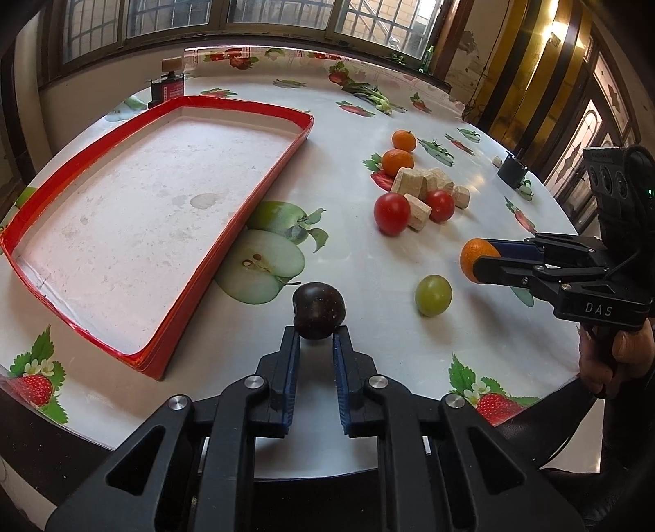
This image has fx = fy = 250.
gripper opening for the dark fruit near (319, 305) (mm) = 24
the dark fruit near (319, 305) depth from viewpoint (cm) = 11.3
